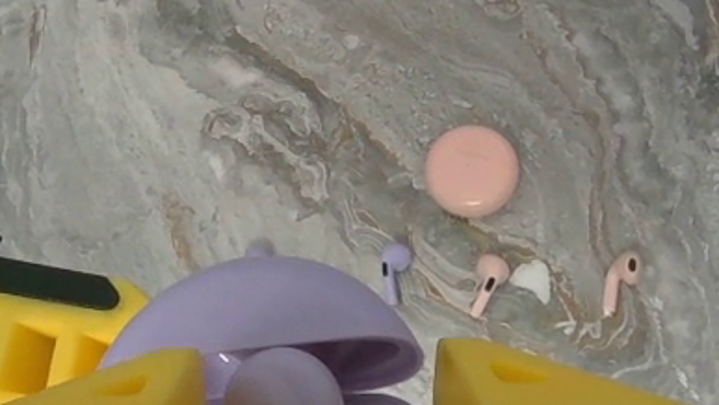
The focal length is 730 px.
The small white scrap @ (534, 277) must be brought in line with the gripper. Does it move left or right in the image?
a. left
b. right
Answer: a.
Would the gripper be moving toward the pink disc if it traveled left?
a. No
b. Yes
Answer: a.
Direction in the image for moving the pink disc to the small white scrap? Select up or down.
a. down
b. up
Answer: a.
